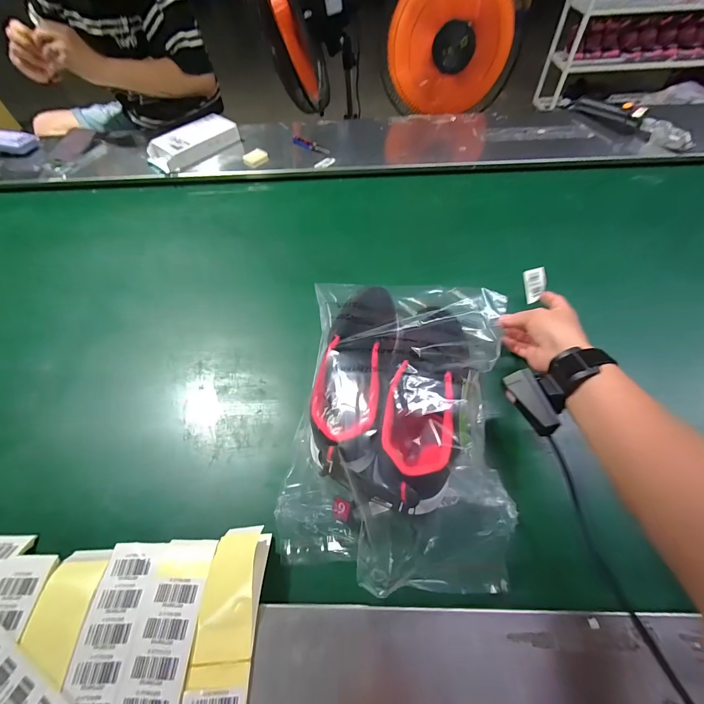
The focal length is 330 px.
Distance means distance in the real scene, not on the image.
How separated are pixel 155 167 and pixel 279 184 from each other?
282 mm

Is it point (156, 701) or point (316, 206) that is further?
point (316, 206)

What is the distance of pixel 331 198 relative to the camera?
711 millimetres

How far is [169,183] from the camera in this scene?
77.2cm

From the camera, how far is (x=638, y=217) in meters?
0.680

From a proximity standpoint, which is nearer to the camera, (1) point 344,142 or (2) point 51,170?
(2) point 51,170

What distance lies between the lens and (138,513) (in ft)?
1.286

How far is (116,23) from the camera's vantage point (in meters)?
0.805

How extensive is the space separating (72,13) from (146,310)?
2.737 ft

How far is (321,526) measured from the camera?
0.348 meters

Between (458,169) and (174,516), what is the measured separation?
82.6 centimetres

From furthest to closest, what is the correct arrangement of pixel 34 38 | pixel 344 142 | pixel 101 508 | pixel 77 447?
pixel 344 142 > pixel 34 38 > pixel 77 447 > pixel 101 508

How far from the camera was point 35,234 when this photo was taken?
0.749 metres

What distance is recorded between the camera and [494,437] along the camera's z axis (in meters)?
0.425

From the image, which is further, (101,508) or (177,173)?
(177,173)

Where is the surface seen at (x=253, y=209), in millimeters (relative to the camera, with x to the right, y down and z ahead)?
(-207, -301, 703)

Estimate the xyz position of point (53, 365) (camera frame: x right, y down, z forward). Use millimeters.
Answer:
(-461, 21, 516)

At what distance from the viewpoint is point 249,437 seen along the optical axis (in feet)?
1.407

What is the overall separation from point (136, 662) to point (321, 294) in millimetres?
451

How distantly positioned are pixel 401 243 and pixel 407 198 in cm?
9.9

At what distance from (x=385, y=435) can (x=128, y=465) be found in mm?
336

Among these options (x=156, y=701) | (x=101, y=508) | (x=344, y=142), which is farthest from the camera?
(x=344, y=142)

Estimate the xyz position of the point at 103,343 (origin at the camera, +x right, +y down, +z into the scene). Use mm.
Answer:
(-404, -14, 543)
